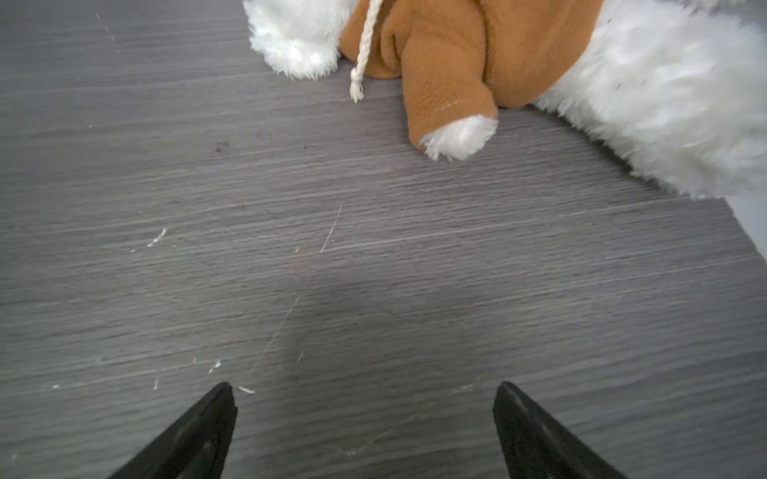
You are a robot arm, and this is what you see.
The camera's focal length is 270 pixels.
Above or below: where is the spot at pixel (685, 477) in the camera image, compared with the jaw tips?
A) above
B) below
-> B)
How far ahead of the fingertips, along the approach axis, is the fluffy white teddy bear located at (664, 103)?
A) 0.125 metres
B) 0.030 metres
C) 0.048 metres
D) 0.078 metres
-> D)
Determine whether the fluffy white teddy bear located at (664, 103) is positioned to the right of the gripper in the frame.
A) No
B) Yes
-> B)
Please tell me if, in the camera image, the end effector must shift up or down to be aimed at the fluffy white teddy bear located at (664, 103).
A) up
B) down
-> A)
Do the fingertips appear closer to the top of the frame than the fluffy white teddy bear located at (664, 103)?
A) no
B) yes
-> A)
